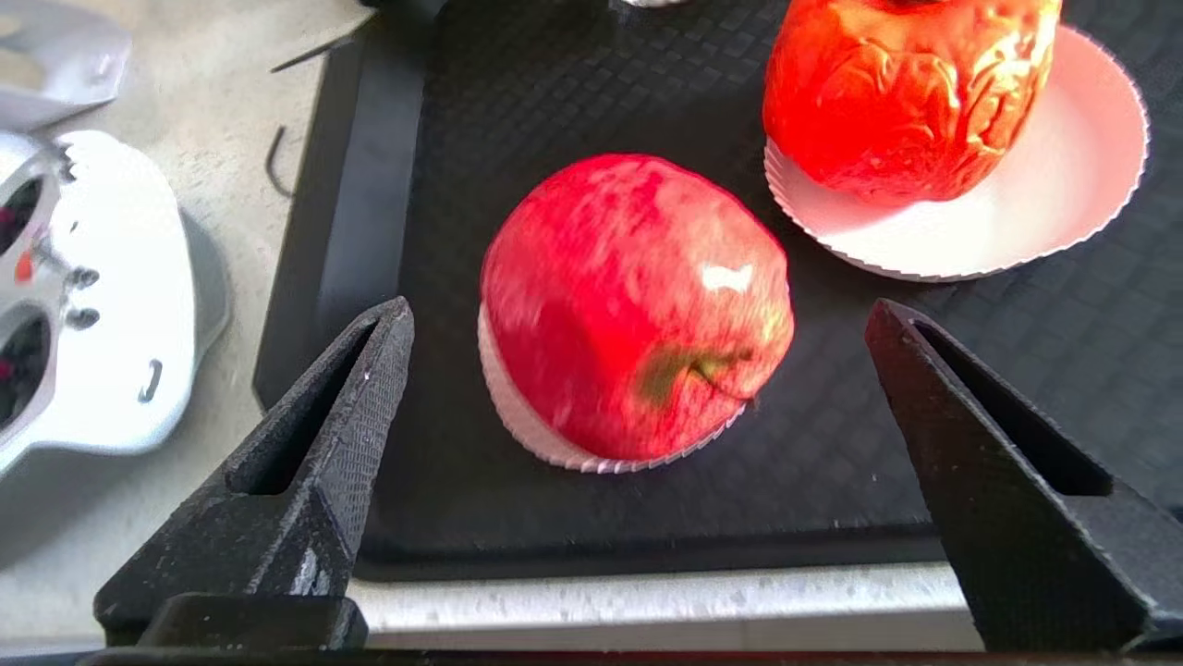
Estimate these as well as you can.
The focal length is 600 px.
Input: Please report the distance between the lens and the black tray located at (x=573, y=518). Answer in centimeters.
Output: 19.7 cm, roughly.
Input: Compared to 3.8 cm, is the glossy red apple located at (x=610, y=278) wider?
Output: Yes
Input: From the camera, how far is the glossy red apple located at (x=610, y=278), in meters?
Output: 0.134 m from the camera.
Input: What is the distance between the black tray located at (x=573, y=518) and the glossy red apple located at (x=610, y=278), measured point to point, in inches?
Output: I'd say 3.8 in.
